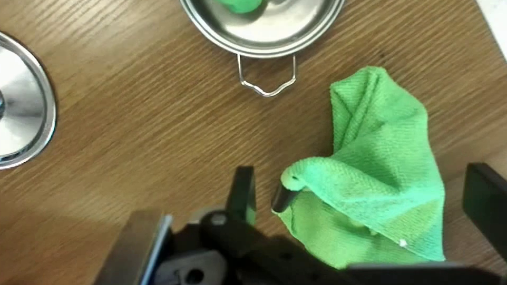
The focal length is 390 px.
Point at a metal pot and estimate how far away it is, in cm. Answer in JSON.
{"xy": [290, 15], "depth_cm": 24.8}
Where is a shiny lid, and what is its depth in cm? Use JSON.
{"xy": [17, 98], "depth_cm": 25.5}
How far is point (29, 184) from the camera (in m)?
0.277
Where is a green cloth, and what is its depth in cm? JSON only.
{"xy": [380, 173], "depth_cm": 21.2}
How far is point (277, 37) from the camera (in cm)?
25.2
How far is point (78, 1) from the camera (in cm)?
24.3
